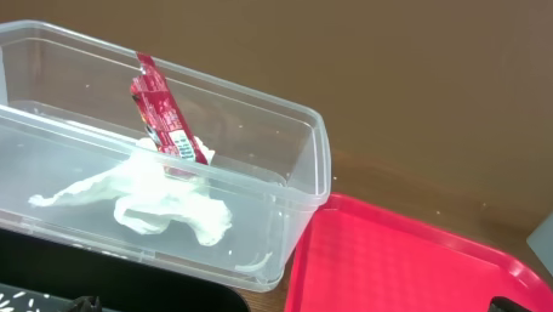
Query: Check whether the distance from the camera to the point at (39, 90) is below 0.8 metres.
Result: Yes
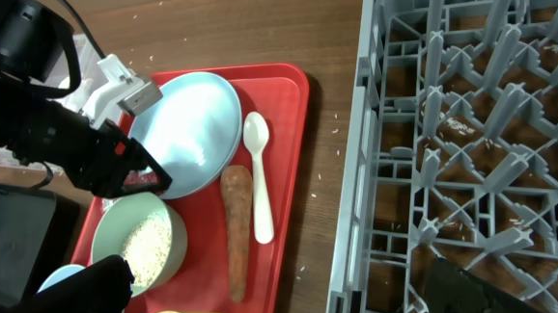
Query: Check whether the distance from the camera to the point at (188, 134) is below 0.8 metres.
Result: Yes
